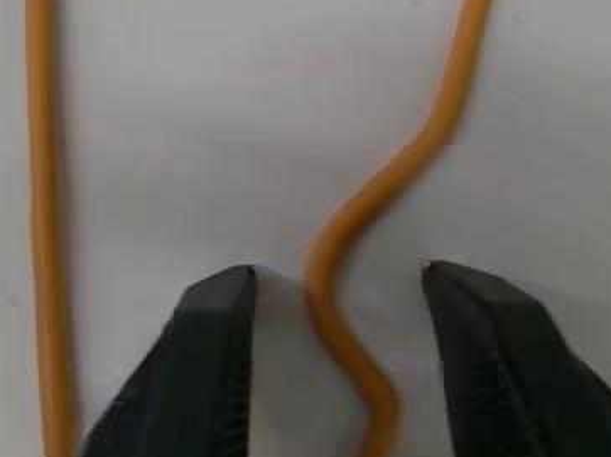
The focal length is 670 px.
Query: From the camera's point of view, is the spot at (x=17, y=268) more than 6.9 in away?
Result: No
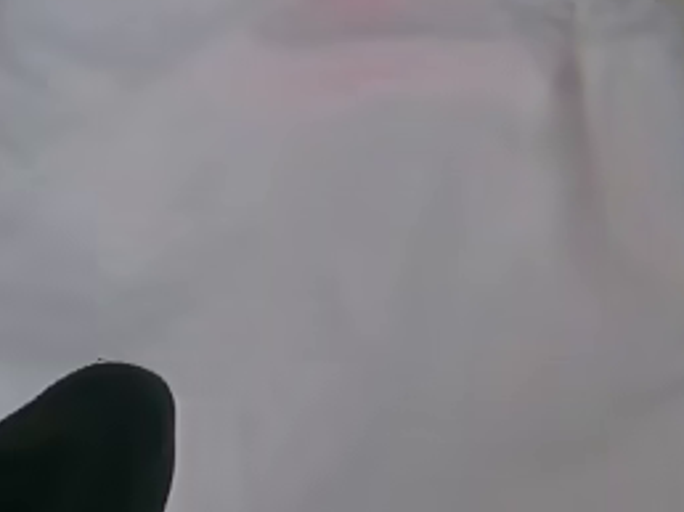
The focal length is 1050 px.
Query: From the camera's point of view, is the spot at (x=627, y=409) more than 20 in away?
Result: No
